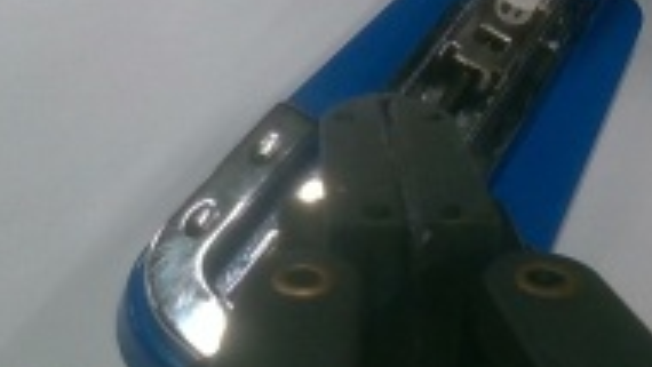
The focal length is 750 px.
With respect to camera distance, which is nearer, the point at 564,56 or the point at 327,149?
the point at 327,149

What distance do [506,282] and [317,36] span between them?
10.9 centimetres

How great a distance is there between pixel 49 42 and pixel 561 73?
10.9cm

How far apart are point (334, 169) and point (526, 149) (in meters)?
0.065

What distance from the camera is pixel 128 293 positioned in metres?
0.119

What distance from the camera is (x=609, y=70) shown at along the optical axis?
0.161m

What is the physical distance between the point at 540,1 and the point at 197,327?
0.296 ft

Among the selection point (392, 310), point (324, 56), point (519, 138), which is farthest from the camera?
point (324, 56)

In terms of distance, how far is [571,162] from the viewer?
0.478 ft

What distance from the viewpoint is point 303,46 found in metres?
0.167

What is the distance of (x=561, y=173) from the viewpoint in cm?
14.3

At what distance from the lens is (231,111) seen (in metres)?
0.154

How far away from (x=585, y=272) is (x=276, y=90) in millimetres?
97

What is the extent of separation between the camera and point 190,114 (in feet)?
0.498

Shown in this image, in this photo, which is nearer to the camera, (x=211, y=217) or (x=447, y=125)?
(x=447, y=125)

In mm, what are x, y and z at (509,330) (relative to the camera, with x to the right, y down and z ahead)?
(16, 13, 66)

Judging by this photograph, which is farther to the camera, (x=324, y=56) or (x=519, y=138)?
(x=324, y=56)

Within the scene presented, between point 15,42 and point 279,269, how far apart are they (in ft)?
0.360

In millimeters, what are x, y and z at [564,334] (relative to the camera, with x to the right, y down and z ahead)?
(20, 13, 64)

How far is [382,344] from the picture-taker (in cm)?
8.1

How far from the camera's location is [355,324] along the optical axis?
0.219ft

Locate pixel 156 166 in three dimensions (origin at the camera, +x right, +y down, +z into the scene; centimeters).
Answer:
(-3.3, -0.4, 14.4)

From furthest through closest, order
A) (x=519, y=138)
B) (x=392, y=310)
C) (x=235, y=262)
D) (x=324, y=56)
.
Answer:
(x=324, y=56) → (x=519, y=138) → (x=235, y=262) → (x=392, y=310)
